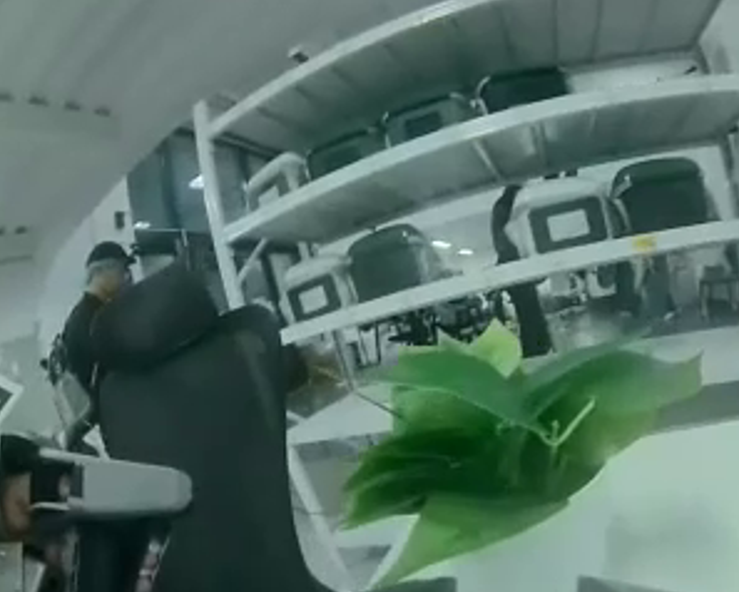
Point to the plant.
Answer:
(506, 429)

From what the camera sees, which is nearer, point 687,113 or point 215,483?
point 215,483

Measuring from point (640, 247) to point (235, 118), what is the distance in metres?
1.43

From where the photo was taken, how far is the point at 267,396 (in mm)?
542

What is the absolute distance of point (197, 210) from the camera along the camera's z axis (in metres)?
5.83

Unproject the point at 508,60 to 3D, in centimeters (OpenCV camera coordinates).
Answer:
(46.0, -94.4, 136.1)

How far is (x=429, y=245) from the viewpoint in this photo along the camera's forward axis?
1378 millimetres

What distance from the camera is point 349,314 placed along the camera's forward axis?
126.1cm

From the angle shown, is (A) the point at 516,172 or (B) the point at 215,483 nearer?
(B) the point at 215,483

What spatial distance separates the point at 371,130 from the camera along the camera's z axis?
1335 millimetres

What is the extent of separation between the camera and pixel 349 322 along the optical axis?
1259 mm

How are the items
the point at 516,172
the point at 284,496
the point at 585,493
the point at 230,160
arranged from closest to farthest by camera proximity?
1. the point at 585,493
2. the point at 284,496
3. the point at 516,172
4. the point at 230,160

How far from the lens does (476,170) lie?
1357 mm

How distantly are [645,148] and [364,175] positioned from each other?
43.26 inches

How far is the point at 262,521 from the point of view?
511 mm

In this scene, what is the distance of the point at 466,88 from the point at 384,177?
67.0 cm

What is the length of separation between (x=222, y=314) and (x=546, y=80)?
108.5 cm

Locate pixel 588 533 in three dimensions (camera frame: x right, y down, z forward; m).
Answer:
(0.150, 0.171, 0.201)
